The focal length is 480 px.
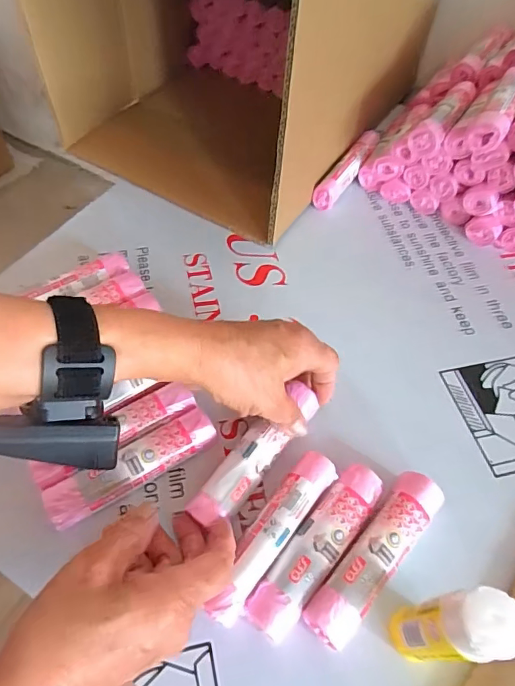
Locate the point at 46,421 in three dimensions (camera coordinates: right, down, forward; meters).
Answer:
(-0.116, 0.043, 0.257)

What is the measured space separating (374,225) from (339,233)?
40 mm

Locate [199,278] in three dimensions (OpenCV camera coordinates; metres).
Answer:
(-0.056, -0.062, 0.455)

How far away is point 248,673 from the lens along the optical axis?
0.284 metres

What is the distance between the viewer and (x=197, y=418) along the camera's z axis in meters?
0.346

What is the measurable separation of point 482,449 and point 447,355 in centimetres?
8.5

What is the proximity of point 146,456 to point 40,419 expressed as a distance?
8.8 centimetres

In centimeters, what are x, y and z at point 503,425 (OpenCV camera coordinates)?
(19.5, 6.6, 38.7)

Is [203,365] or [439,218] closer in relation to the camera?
[203,365]

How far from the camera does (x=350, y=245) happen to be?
486 mm

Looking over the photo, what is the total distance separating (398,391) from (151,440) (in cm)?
20.7

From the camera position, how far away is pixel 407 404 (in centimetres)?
39.7

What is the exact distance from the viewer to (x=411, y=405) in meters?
0.396

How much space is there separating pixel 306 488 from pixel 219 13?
0.608m

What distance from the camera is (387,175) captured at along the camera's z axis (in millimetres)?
514

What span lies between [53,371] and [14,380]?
0.059ft

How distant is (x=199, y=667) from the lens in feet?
0.924

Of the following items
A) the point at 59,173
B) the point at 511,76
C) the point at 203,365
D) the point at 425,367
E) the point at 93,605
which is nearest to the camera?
the point at 93,605

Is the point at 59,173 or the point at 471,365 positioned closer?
the point at 471,365

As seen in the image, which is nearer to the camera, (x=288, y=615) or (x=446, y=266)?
(x=288, y=615)

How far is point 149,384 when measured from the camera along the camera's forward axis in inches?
14.37

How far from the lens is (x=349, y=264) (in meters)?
0.470

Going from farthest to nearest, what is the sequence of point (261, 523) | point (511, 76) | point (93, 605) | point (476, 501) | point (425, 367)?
point (511, 76) → point (425, 367) → point (476, 501) → point (261, 523) → point (93, 605)
